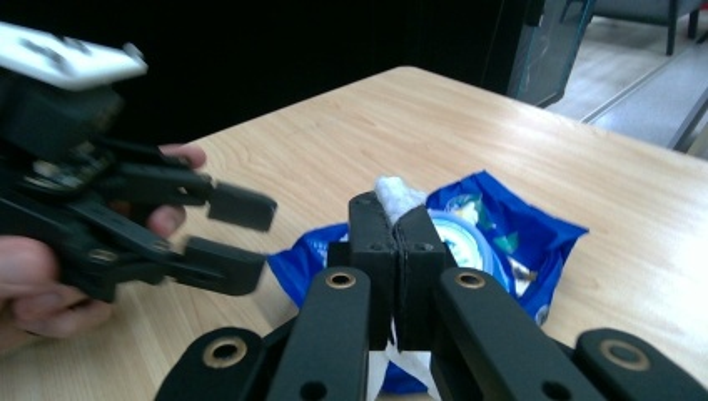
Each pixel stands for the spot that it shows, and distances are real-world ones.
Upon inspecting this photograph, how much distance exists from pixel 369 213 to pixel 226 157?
0.356 meters

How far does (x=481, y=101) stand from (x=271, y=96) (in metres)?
0.754

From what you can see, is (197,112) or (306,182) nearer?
(306,182)

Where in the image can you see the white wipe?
(399,197)

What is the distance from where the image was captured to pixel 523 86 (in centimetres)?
151.1

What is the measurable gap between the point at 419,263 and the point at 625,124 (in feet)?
7.108

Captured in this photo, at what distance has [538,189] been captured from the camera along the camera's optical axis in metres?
0.351

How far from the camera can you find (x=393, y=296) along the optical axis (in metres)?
0.082

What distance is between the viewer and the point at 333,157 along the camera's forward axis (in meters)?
0.408

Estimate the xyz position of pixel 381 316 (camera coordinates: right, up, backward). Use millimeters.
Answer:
(7, -26, -82)

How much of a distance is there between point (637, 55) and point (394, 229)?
323.8 cm

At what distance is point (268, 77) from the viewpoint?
1065mm

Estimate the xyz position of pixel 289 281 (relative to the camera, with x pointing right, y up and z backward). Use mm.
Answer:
(-39, -50, -228)

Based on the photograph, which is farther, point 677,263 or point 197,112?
point 197,112

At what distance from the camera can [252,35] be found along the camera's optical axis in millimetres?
976

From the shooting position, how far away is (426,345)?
3.20 inches

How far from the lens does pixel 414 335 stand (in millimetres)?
81

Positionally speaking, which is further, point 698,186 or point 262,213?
point 698,186
